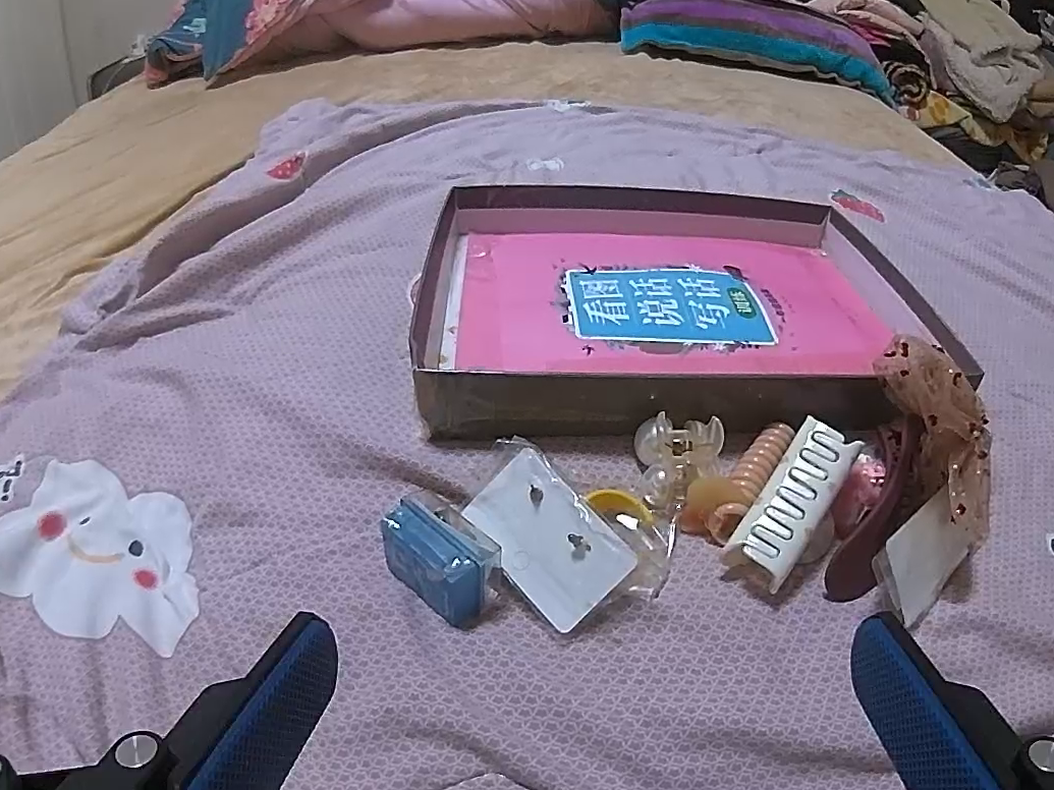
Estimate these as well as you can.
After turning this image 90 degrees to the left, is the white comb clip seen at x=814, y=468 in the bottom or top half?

Top

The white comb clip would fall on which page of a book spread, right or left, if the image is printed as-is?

Right

